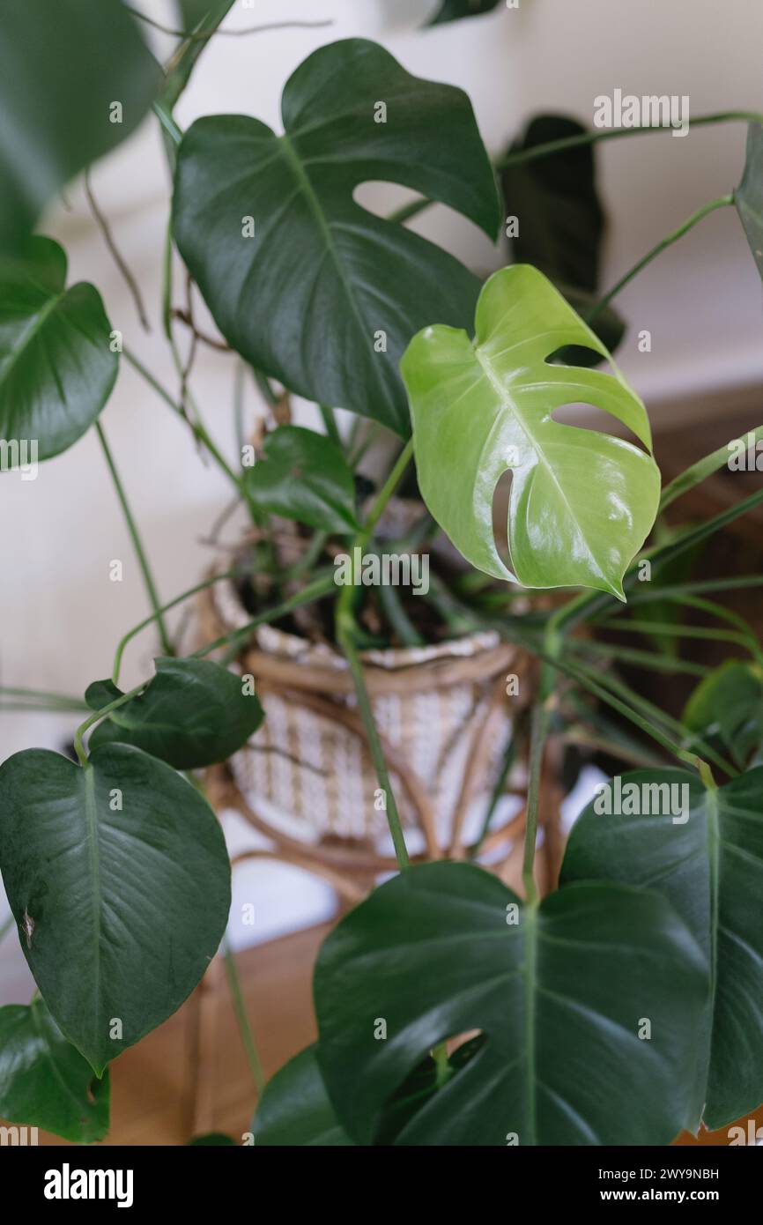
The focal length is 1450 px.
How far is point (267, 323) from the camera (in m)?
0.902
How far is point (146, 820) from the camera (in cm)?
86.8
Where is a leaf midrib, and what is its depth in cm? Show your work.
Location: (531, 440)
Endpoints: (476, 345), (603, 577)
Span in the image = √((603 − 476)² + (577 − 345)²) = 264 px
Actual span ≈ 15.1 cm
Distance = focal length × actual span / span in the image = 1450 × 15.1 / 264 = 82.9 cm
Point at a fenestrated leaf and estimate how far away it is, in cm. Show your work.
Location: (317, 231)
Endpoints: (303, 392), (365, 43)
Span in the image = √((365 − 303)² + (392 − 43)²) = 354 px
Actual span ≈ 22.5 cm
Distance = focal length × actual span / span in the image = 1450 × 22.5 / 354 = 92.2 cm
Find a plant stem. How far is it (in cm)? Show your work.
Location: (371, 726)
Endpoints: (342, 590), (403, 871)
Span in the image = √((403 − 342)² + (871 − 590)²) = 288 px
Actual span ≈ 20.3 cm
Distance = focal length × actual span / span in the image = 1450 × 20.3 / 288 = 102.2 cm
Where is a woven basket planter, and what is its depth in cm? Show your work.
Location: (332, 747)
Endpoints: (258, 732), (504, 745)
Span in the image = √((504 − 258)² + (745 − 732)²) = 246 px
Actual span ≈ 21.1 cm
Distance = focal length × actual span / span in the image = 1450 × 21.1 / 246 = 124.4 cm
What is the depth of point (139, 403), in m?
1.440
